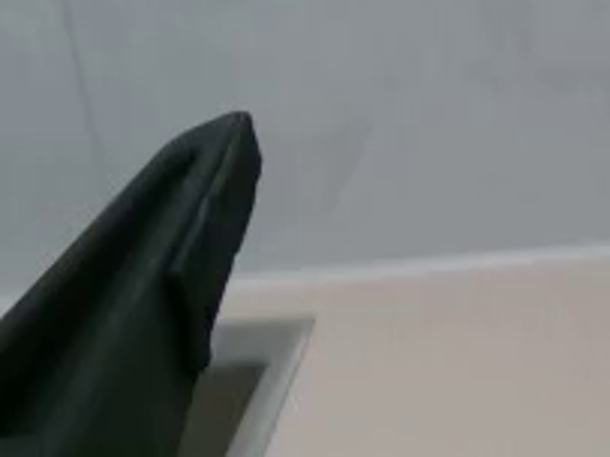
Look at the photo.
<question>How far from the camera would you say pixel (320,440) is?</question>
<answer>63.6 centimetres</answer>
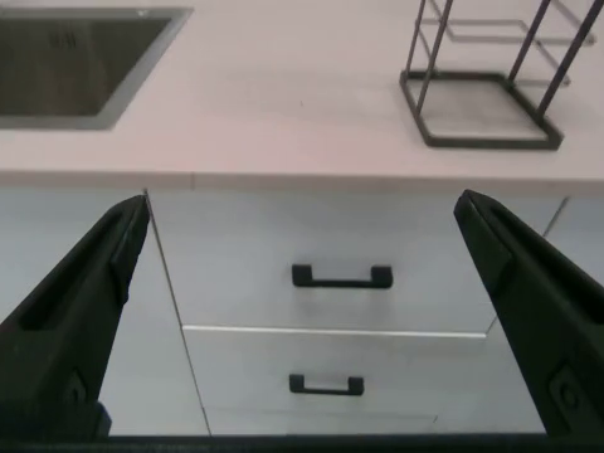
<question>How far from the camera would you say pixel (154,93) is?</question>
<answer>43.9 centimetres</answer>
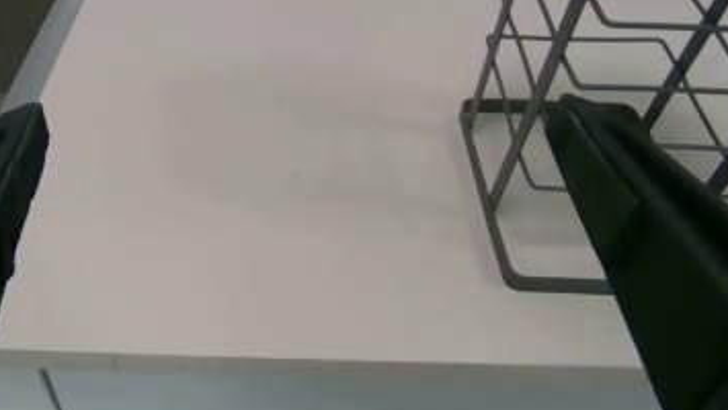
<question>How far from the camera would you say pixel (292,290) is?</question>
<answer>36.3 centimetres</answer>
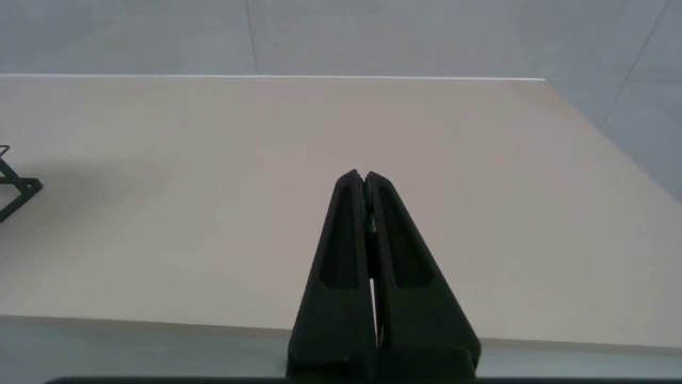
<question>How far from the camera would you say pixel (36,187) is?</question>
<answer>46.1 centimetres</answer>
